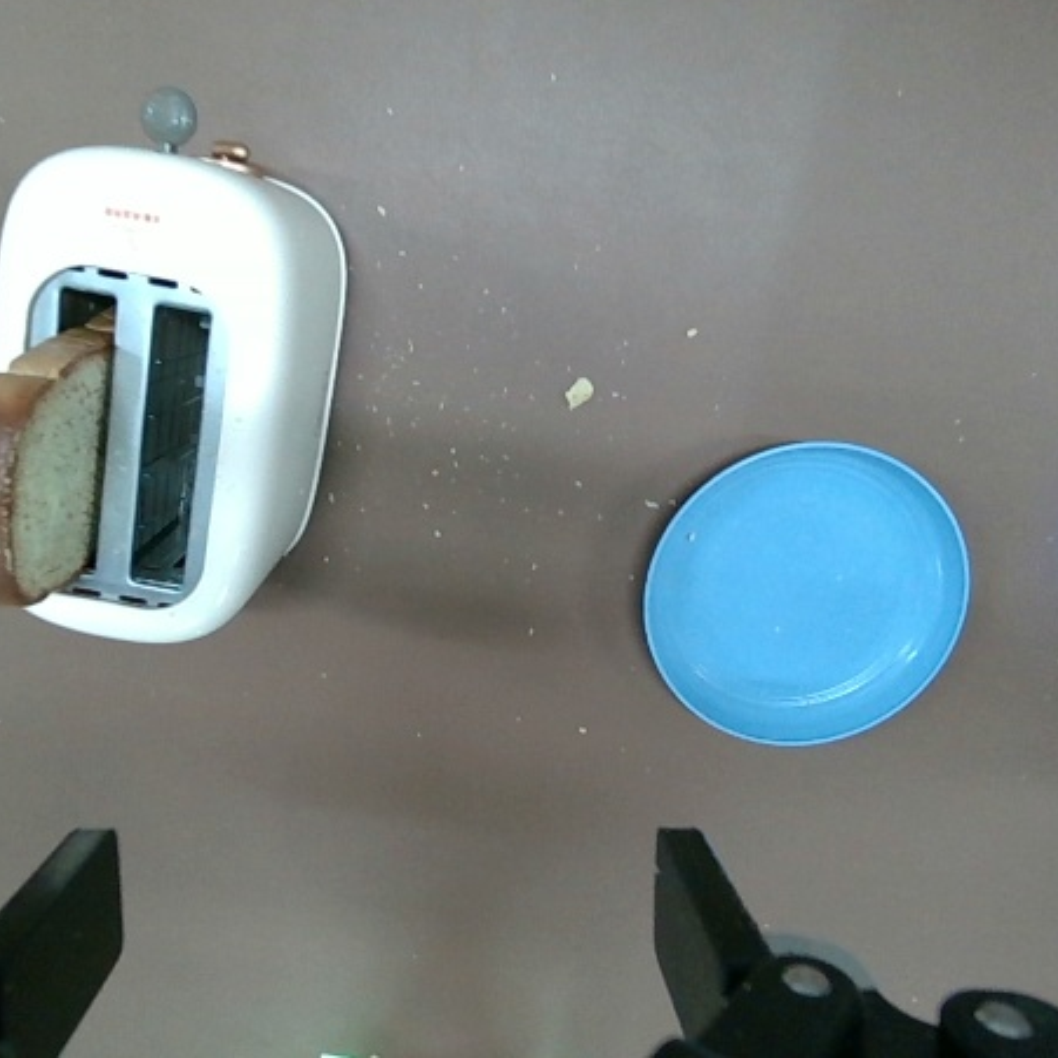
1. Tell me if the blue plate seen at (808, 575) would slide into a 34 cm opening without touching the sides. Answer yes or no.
yes
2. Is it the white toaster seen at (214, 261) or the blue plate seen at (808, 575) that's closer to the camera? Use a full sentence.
When the white toaster seen at (214, 261) and the blue plate seen at (808, 575) are compared by distance to the camera, the closer is the white toaster.
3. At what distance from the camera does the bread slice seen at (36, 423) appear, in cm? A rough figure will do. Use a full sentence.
The bread slice seen at (36, 423) lies at roughly 34 cm from the camera.
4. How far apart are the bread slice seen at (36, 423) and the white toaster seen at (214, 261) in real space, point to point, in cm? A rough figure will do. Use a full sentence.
From the bread slice seen at (36, 423) to the white toaster seen at (214, 261) it is 10 cm.
